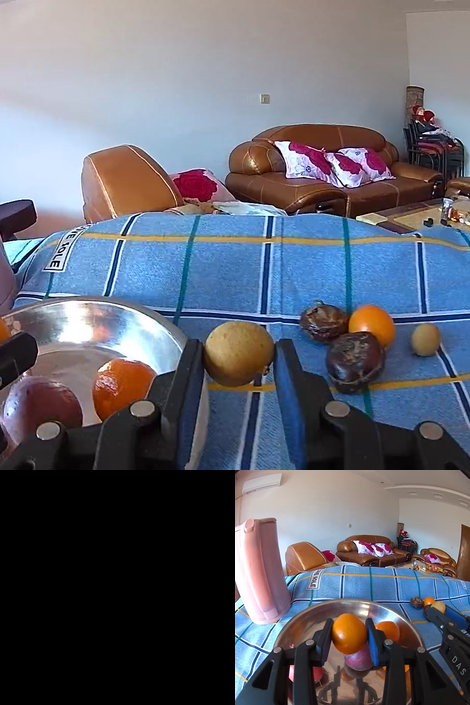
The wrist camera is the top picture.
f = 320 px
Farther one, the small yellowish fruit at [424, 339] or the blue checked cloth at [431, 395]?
the small yellowish fruit
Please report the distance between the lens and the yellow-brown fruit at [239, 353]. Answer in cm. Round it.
11 centimetres
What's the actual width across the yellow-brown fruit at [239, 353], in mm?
26 millimetres
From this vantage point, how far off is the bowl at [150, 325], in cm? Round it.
22 centimetres
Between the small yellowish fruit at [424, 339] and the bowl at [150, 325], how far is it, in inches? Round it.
8 inches
